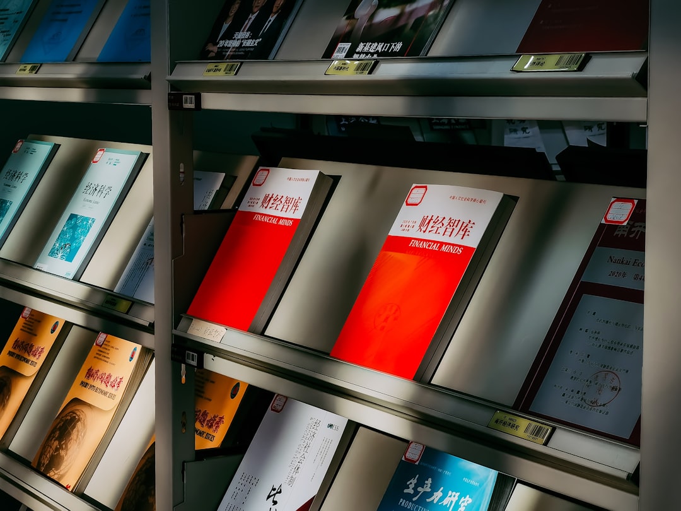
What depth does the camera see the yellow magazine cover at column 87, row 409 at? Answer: Around 181.0 centimetres
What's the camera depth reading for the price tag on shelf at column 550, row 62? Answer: Around 104.4 centimetres
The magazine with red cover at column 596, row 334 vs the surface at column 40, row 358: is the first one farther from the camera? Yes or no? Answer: No
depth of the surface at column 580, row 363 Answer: Around 113.5 centimetres
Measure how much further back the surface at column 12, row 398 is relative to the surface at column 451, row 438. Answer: Around 82.8 centimetres
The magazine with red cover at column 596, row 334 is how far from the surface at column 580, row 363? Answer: Around 3.5 centimetres
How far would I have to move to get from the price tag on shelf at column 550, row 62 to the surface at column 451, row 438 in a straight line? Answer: Around 39.7 centimetres
